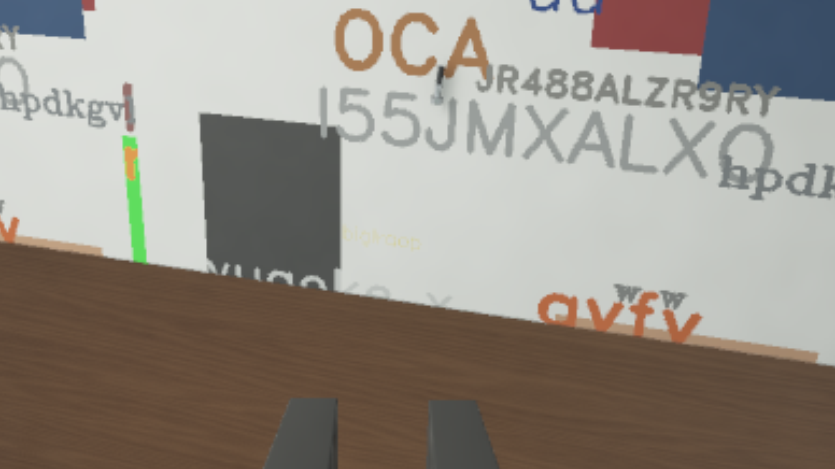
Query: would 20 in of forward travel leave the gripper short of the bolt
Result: No.
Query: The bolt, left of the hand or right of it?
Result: Right.
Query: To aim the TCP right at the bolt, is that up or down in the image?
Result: Up.
